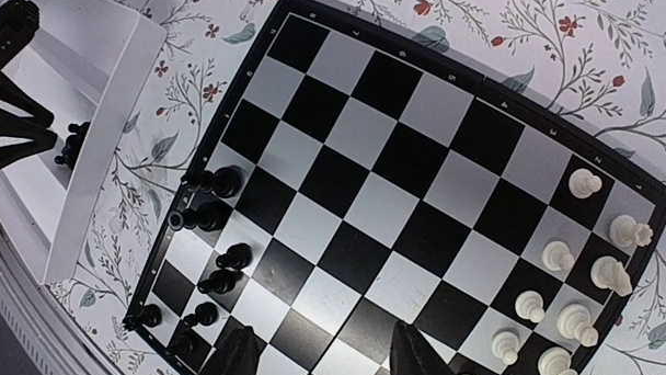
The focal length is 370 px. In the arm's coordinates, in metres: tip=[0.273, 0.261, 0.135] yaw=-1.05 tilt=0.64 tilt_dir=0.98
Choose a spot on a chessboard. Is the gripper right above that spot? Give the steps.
Chessboard: at (404, 190)
Spot straight below the gripper: (384, 270)
Gap right in the picture ≈ 0.012 m
Gap up in the picture ≈ 0.044 m
Picture right, in the arm's axes = (cos(yaw), sin(yaw)) = (cos(-1.05), sin(-1.05)) = (0.498, -0.867)
Picture up, in the arm's axes = (-sin(yaw), cos(yaw)) = (0.867, 0.498)
Move = gap right × picture right + gap up × picture up = 0.012 × (0.498, -0.867) + 0.044 × (0.867, 0.498) = (0.044, 0.012) m
Target = tip + move = (0.273, 0.261) + (0.044, 0.012) = (0.317, 0.273) m
Distance to move = √(0.044² + 0.012²) = 0.046 m
Lined up (within 0.02 m)? 0.046 ≥ 0.02, so no
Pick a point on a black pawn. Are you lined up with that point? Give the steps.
Black pawn: at (239, 256)
Spot straight below the gripper: (384, 270)
Gap right in the picture ≈ -0.086 m
Gap up in the picture ≈ 0.007 m
Picture right, in the arm's axes = (cos(yaw), sin(yaw)) = (cos(-1.05), sin(-1.05)) = (0.498, -0.867)
Picture up, in the arm's axes = (-sin(yaw), cos(yaw)) = (0.867, 0.498)
Move = gap right × picture right + gap up × picture up = -0.086 × (0.498, -0.867) + 0.007 × (0.867, 0.498) = (-0.037, 0.078) m
Target = tip + move = (0.273, 0.261) + (-0.037, 0.078) = (0.236, 0.339) m
Distance to move = √((-0.037)² + 0.078²) = 0.086 m
Lined up (within 0.02 m)? 0.086 ≥ 0.02, so no
